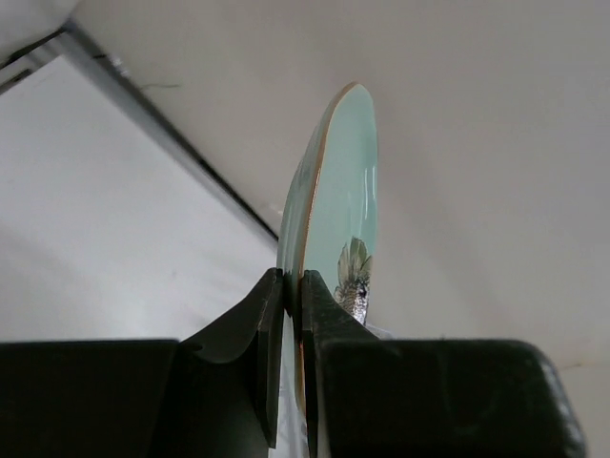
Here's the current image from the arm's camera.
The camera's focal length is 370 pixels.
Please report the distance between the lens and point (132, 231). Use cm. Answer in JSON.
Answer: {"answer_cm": 40.3}
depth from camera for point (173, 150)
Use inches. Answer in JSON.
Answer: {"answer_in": 20.1}
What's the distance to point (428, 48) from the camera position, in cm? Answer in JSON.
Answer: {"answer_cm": 43.5}
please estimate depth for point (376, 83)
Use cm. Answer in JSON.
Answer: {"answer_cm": 46.6}
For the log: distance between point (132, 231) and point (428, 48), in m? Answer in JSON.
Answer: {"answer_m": 0.397}
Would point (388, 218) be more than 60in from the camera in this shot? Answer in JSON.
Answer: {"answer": false}
